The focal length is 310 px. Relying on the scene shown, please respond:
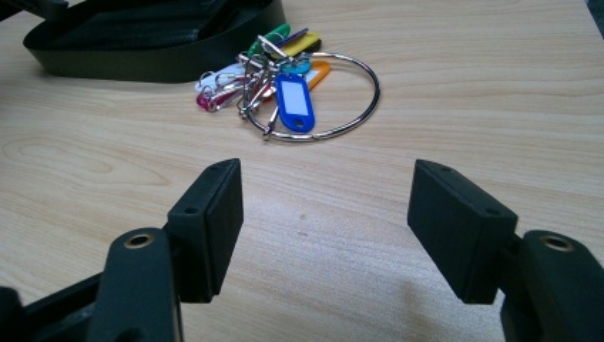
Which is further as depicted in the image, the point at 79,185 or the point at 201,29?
the point at 201,29

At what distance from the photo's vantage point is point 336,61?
232 mm

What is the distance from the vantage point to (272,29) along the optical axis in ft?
0.855

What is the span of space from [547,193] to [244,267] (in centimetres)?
13.3

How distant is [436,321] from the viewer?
106mm

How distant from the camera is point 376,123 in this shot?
0.586 feet

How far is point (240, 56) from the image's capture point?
0.233 metres

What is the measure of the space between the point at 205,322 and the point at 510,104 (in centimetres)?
18.7

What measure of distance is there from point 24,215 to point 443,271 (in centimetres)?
22.6

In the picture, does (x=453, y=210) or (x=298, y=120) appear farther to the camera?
(x=298, y=120)

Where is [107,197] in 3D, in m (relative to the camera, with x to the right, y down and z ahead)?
(-0.113, 0.016, 0.180)

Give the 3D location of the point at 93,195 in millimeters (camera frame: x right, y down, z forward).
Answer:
(-124, 15, 183)

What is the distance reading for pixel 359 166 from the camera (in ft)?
0.525

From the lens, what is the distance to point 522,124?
158 mm

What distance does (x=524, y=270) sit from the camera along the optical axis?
0.201 ft

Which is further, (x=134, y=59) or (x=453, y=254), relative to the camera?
(x=134, y=59)

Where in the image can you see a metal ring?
[378, 90]

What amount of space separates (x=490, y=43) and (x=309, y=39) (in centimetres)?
13.0
